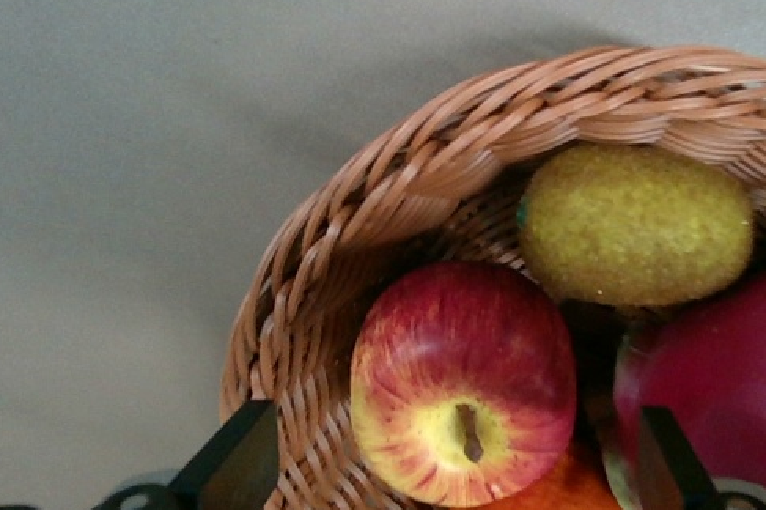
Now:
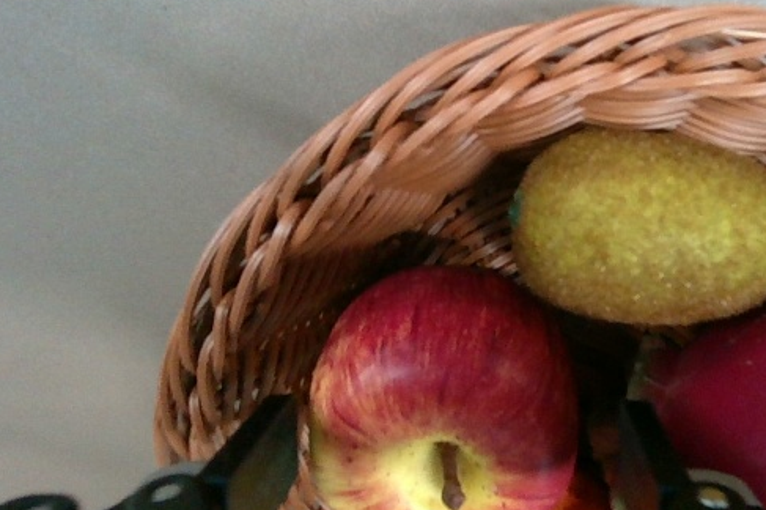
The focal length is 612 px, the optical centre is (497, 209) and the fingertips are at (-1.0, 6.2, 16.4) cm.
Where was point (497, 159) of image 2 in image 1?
[506, 169]
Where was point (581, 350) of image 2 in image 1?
[578, 334]
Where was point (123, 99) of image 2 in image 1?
[177, 121]
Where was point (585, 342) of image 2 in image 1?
[581, 328]
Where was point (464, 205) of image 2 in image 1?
[476, 209]
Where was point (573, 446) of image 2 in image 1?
[572, 409]
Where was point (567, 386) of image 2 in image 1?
[567, 358]
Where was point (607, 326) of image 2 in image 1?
[600, 309]
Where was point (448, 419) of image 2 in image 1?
[470, 383]
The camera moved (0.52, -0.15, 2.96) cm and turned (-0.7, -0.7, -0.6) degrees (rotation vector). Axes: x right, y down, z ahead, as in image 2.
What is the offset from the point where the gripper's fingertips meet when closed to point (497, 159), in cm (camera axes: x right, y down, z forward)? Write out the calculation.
Match in image 1: (506, 169)
Lens distortion: small
With the camera's turn undone = (506, 169) rotated by (0.7, 0.7, 0.6) degrees = (514, 162)
Parallax in x = 514 - 497 = 17 px
Pixels from centre = 514 - 497 = 17 px
Depth = (focal length * move right - pixels from centre * move ahead) / parallax = (612 * 0.52 - 17 * 2.96) / 17 = (318.24 - 50.32) / 17 = 267.92 / 17 = 15.8 cm
Right of the camera = (x - centre x) * depth / focal length = (497 - 497) * 15.8 / 612 = 0.0 cm
Down from the camera = (y - centre y) * depth / focal length = (159 - 209) * 15.8 / 612 = -1.3 cm
From the fingertips = (right, down, depth) - fingertips = (0.0, -1.3, 15.8) - (-1.0, 6.2, 16.4) = (1.0, -7.5, -0.6) cm
Would the fingertips close on that exact spot? no
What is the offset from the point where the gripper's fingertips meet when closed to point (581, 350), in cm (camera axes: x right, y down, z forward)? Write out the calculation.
Match in image 1: (578, 334)
Lens distortion: small
With the camera's turn undone = (578, 334) rotated by (0.7, 0.7, 0.6) degrees = (584, 327)
Parallax in y = 327 - 350 = -23 px
Pixels from centre = 327 - 209 = 118 px
Depth = (focal length * move down - pixels from centre * move ahead) / parallax = (612 * (-0.15) - 118 * 2.96) / (-23) = (-91.8 - 349.28) / (-23) = -441.08 / (-23) = 19.2 cm
Right of the camera = (x - centre x) * depth / focal length = (581 - 497) * 19.2 / 612 = 2.6 cm
Down from the camera = (y - centre y) * depth / focal length = (350 - 209) * 19.2 / 612 = 4.4 cm
From the fingertips = (right, down, depth) - fingertips = (2.6, 4.4, 19.2) - (-1.0, 6.2, 16.4) = (3.6, -1.8, 2.8) cm
Would the fingertips close on that exact spot? no
